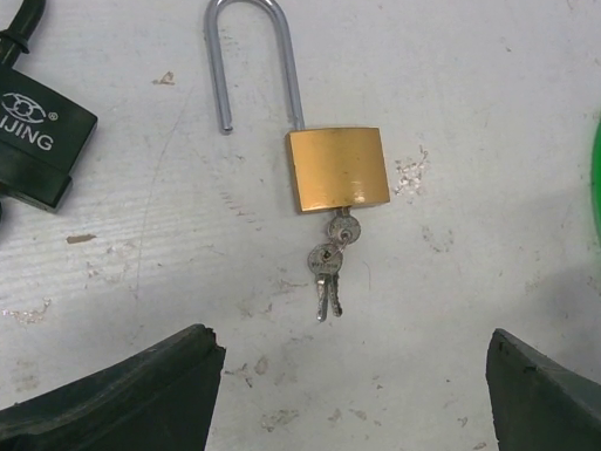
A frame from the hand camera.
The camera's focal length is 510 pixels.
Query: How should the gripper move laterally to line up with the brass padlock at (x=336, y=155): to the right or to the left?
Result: left
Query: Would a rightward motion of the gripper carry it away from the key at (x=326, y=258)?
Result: yes
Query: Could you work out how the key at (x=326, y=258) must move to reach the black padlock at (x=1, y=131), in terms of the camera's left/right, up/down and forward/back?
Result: left by 12.9 centimetres, up by 4.9 centimetres and back by 9.0 centimetres
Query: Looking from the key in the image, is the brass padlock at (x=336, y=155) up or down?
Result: up
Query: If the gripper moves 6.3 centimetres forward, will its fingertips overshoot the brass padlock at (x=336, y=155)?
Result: no
